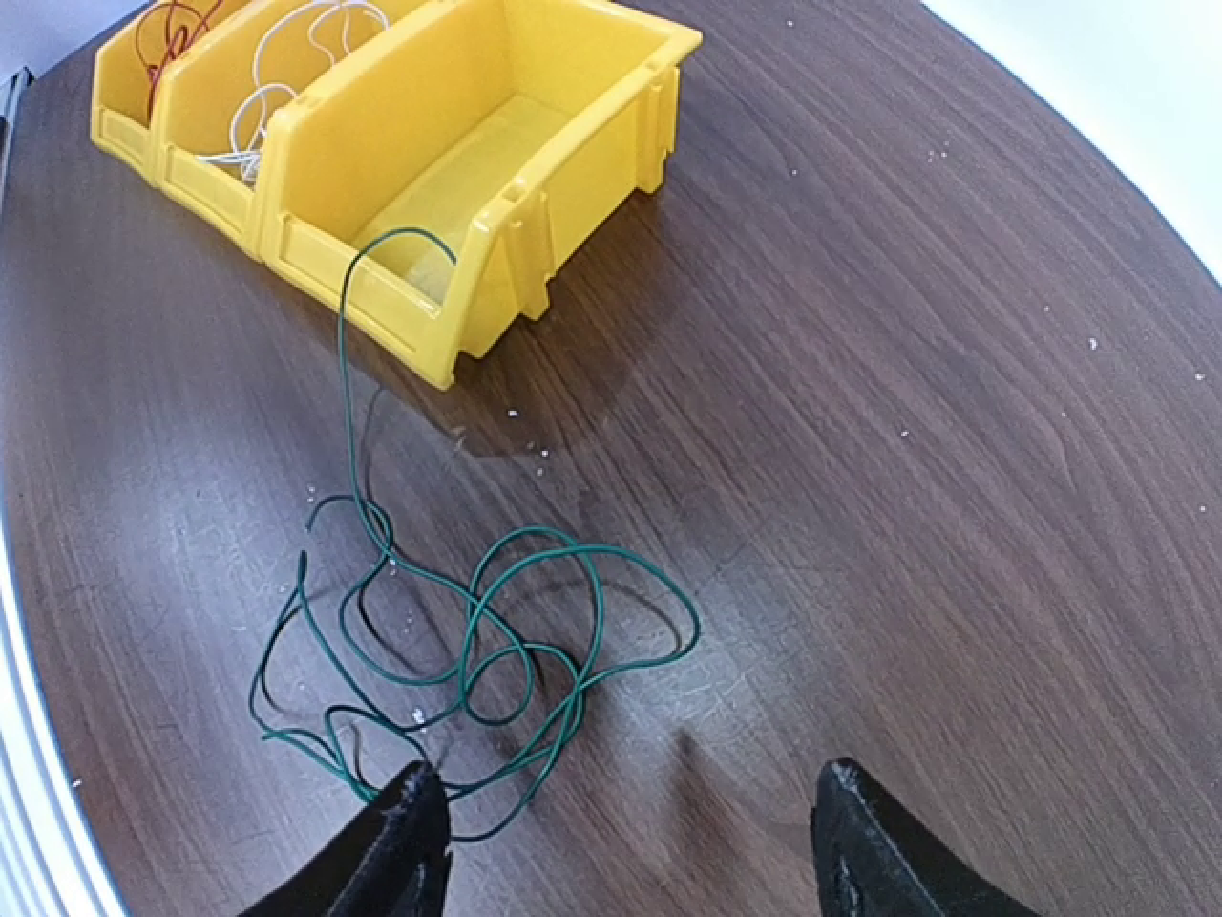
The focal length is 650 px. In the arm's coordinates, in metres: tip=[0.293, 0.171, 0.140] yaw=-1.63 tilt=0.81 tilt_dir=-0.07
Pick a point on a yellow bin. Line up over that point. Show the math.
Yellow bin: pixel (493, 125)
Going straight down, the gripper lands at: (625, 752)
Offset right in the image ≈ -0.068 m
Offset up in the image ≈ 0.302 m
Image right, in the arm's axes = (cos(yaw), sin(yaw)) = (cos(-1.63), sin(-1.63)) = (-0.059, -0.998)
Image up, in the arm's axes = (-sin(yaw), cos(yaw)) = (0.998, -0.059)
Move = offset right × image right + offset up × image up = -0.068 × (-0.059, -0.998) + 0.302 × (0.998, -0.059) = (0.305, 0.050) m
New position = tip + move = (0.293, 0.171) + (0.305, 0.050) = (0.598, 0.221) m
Length of the move = √(0.305² + 0.050²) = 0.309 m
Lined up before moving (within 0.02 m)? 0.309 ≥ 0.02, so no
